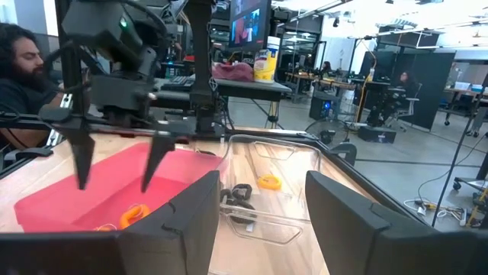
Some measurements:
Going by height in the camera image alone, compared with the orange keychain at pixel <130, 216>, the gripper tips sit higher.
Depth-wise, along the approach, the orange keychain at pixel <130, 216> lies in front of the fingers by 21 centimeters.
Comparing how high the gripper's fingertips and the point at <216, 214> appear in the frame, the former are higher.
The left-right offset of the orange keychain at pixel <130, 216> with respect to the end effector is 18 centimeters left.
